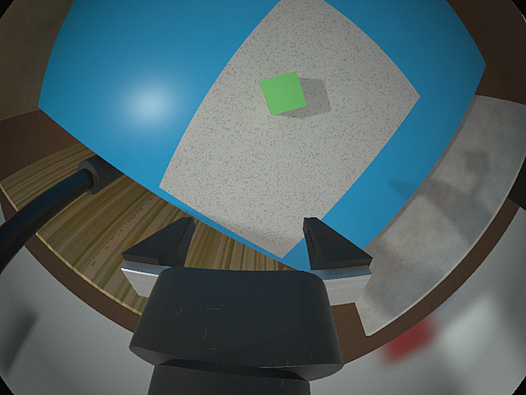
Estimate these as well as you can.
What's the left-right separation from the fingertips to the cube at x=283, y=93? Tell me briefly.
Answer: Around 3.6 centimetres right.
How far forward along the gripper's pointing direction does the cube at x=283, y=93 sit relative to the gripper's fingertips? Tell me briefly.
Answer: Around 19.7 centimetres to go.
Give the up/down error between the gripper's forward axis and the cube at x=283, y=93, measured in the wrist camera view. Tell me briefly.
Answer: 7.5 centimetres up.
